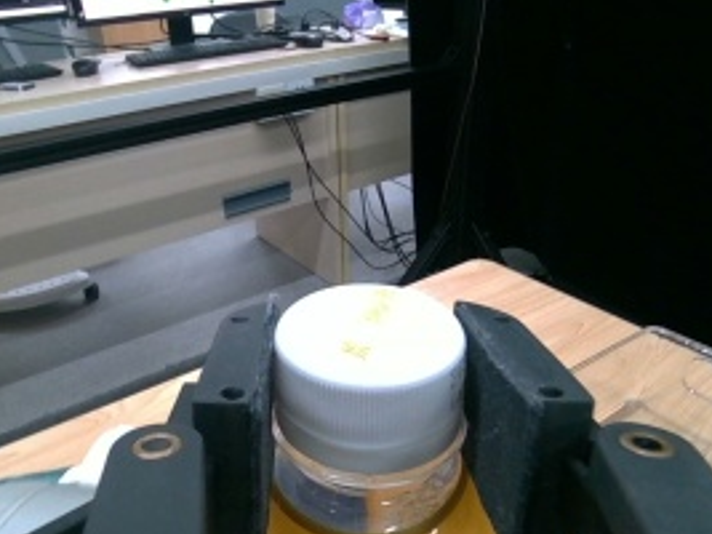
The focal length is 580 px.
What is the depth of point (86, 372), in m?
1.607
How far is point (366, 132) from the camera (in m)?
1.724
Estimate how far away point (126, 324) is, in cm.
180.1
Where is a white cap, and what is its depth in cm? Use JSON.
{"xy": [369, 369], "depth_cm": 8.0}
